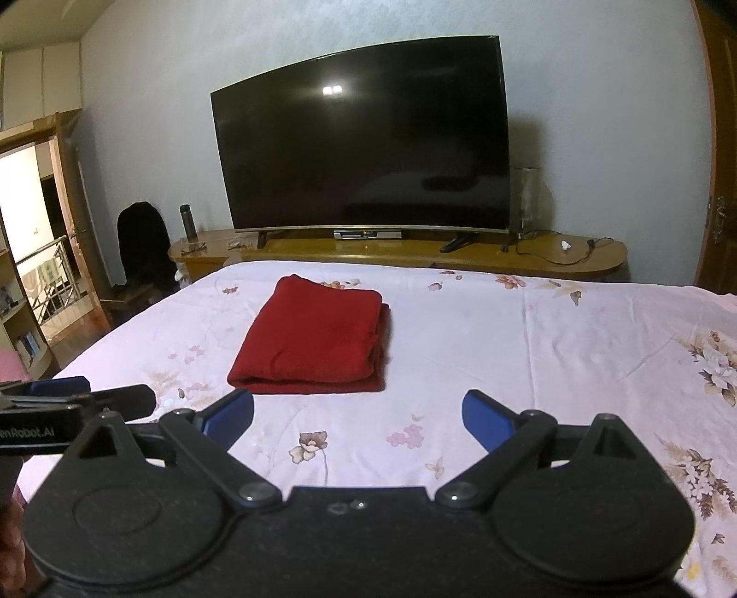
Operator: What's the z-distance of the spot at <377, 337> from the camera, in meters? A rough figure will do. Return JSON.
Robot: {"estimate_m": 0.53}
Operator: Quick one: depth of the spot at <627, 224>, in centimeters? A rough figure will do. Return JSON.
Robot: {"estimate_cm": 110}
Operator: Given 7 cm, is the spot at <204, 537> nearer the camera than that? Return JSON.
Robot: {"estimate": true}
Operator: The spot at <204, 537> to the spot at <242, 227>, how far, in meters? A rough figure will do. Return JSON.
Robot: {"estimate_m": 1.58}
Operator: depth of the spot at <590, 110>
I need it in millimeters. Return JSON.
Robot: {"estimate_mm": 947}
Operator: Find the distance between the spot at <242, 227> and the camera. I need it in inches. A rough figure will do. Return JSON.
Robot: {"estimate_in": 58}
